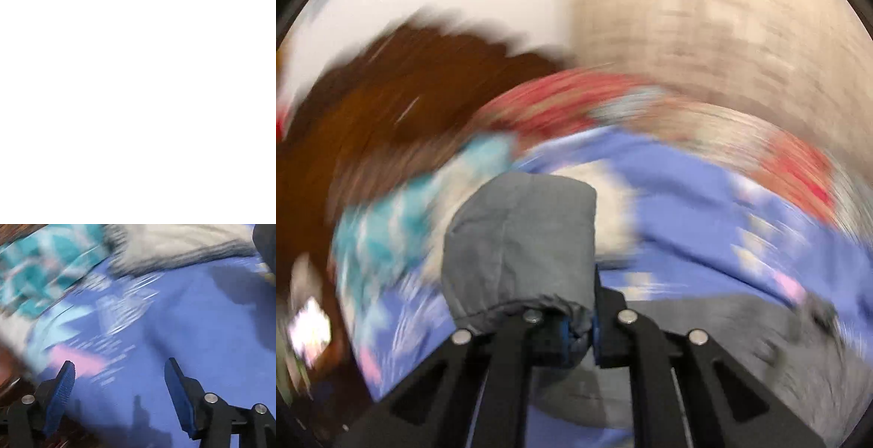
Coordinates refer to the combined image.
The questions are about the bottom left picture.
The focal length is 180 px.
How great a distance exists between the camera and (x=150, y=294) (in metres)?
0.346

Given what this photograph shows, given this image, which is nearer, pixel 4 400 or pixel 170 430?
pixel 170 430

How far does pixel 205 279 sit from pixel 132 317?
191 mm

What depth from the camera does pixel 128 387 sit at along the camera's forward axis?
228 mm

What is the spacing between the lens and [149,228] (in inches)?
16.78

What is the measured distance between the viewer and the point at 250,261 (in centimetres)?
40.0

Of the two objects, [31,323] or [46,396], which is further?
[31,323]

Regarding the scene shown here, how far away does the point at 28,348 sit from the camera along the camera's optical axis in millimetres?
278

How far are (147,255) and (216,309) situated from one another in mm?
183

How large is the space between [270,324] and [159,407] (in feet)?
0.790

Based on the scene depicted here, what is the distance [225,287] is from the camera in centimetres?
34.0

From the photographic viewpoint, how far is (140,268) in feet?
1.160

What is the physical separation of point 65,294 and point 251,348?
1.186 feet

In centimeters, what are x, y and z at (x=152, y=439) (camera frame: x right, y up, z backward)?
(1.9, -12.1, -18.7)

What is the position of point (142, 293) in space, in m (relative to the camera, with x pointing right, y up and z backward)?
(0.009, 0.084, -0.351)

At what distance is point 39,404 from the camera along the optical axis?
7.2 cm

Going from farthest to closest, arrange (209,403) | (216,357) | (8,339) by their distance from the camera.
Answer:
(8,339)
(216,357)
(209,403)

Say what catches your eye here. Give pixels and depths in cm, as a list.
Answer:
- white fleece garment (180,238): 39.5 cm
- teal patterned cloth (40,264): 29.3 cm
- blue bedsheet (221,341): 25.7 cm
